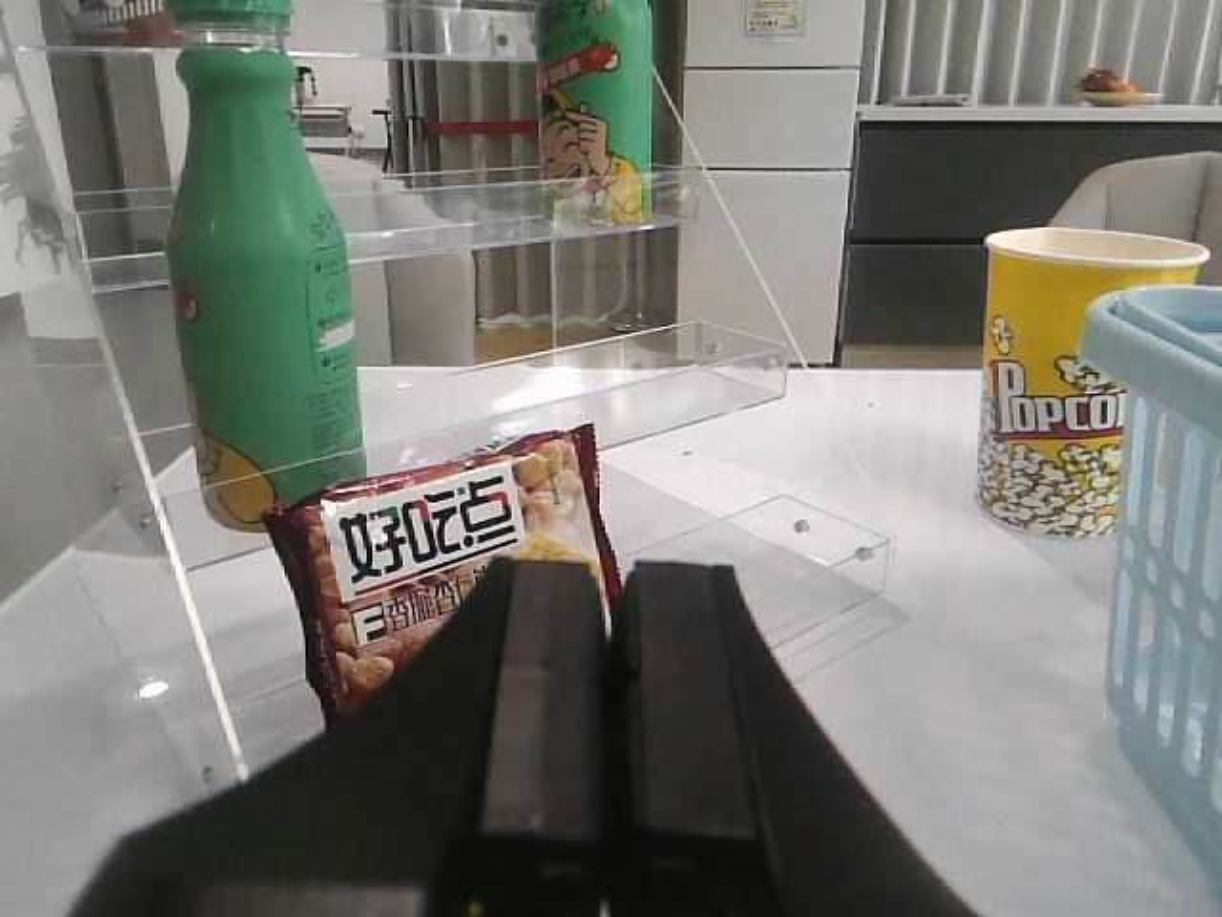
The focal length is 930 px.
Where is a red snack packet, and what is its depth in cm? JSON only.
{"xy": [384, 553], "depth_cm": 34.8}
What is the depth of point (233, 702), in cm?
43.6
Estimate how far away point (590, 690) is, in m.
0.089
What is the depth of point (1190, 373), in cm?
29.7
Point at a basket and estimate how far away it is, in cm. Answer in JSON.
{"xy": [1152, 335], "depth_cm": 32.6}
